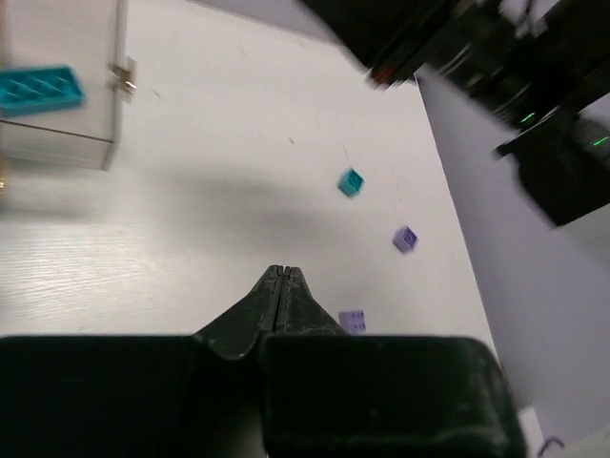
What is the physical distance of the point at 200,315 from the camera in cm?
43.9

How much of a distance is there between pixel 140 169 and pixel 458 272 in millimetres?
604

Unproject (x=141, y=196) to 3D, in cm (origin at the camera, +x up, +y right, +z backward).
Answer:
(4.3, -18.4, -43.9)

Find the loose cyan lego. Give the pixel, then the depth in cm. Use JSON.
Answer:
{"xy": [352, 182], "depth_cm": 61.3}

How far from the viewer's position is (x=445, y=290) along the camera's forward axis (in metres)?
0.698

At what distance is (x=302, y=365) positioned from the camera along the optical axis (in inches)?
1.27

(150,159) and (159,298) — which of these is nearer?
(159,298)

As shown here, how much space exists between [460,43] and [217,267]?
347 millimetres

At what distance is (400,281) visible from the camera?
0.639 metres

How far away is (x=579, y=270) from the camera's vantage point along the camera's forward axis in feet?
2.186

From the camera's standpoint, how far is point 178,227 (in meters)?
0.454

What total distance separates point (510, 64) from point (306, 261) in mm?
352

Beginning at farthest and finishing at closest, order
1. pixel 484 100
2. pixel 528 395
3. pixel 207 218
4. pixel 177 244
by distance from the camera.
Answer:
1. pixel 528 395
2. pixel 207 218
3. pixel 177 244
4. pixel 484 100

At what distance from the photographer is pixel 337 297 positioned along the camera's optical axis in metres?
0.556

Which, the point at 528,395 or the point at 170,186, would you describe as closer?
the point at 170,186

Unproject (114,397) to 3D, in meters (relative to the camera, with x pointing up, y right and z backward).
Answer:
(-0.014, -0.015, -0.031)

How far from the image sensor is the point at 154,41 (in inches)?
19.89

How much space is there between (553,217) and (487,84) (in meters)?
0.112

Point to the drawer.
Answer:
(57,125)
